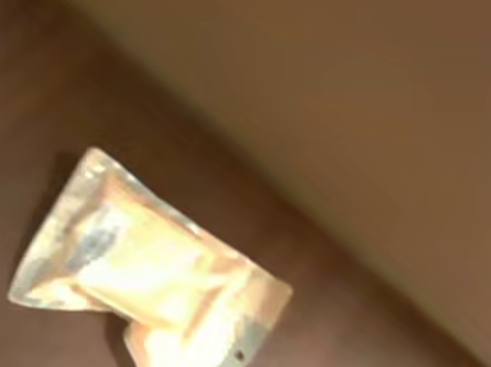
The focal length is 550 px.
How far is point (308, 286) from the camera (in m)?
0.53
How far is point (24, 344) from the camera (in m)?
0.47
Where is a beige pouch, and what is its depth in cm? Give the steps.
Location: (121, 259)
Edge pixels: (46, 220), (246, 364)
Apparent size = √((246 − 46)² + (364 − 220)²) = 246 px
Physical size ≈ 22.1 cm
Depth = focal length × physical size ÷ apparent size = 550 × 22.1 ÷ 246 = 49.4 cm
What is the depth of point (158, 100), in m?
0.57
